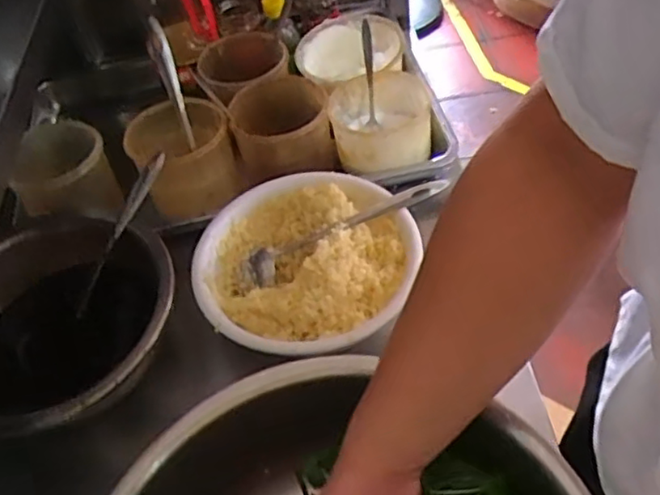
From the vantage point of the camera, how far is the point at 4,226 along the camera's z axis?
751 mm

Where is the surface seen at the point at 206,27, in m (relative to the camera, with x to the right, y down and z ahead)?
(-0.183, -0.327, 0.951)

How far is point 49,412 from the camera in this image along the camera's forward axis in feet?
1.956

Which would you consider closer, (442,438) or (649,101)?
(649,101)

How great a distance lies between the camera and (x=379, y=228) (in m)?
0.721

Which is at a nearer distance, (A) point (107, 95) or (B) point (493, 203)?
(B) point (493, 203)

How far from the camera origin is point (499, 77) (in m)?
2.464

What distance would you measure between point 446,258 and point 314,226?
0.354m

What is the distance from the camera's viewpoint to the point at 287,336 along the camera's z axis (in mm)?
647

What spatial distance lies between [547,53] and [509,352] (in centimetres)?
18.8

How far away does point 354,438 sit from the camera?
1.429 feet

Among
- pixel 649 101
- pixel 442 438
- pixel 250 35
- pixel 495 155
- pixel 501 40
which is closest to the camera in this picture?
pixel 649 101

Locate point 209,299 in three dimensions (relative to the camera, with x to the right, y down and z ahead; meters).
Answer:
(-0.125, 0.054, 0.662)

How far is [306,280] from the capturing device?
26.32 inches

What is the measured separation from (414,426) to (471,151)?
1.867 metres

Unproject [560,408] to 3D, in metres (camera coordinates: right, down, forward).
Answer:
(0.281, 0.196, 0.780)

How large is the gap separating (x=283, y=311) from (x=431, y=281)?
266mm

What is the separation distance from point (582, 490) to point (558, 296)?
172 mm

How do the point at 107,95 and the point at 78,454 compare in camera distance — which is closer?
the point at 78,454

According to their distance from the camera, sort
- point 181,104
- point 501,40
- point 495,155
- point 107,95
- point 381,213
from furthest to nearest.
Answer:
point 501,40 > point 107,95 > point 181,104 > point 381,213 > point 495,155

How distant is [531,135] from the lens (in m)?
0.369

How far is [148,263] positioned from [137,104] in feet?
1.537

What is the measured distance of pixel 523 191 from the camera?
380 mm
